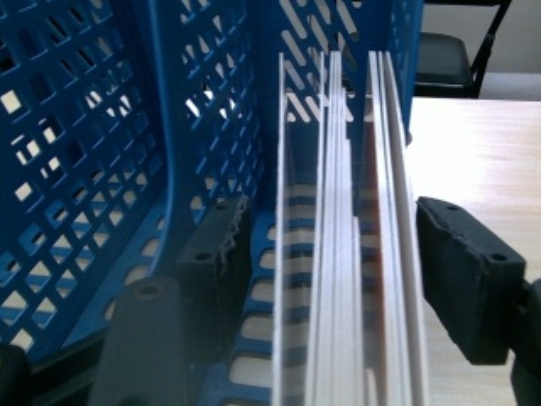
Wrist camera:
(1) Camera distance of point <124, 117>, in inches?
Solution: About 10 inches
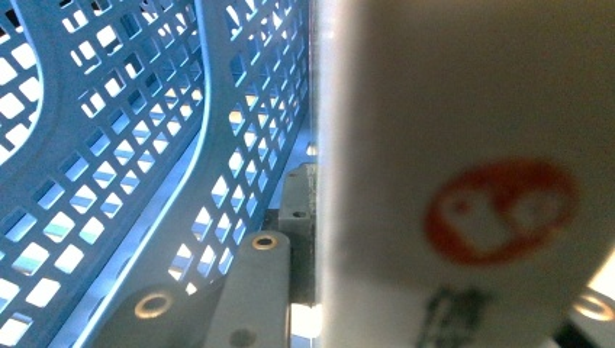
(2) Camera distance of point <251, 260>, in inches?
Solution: About 3 inches
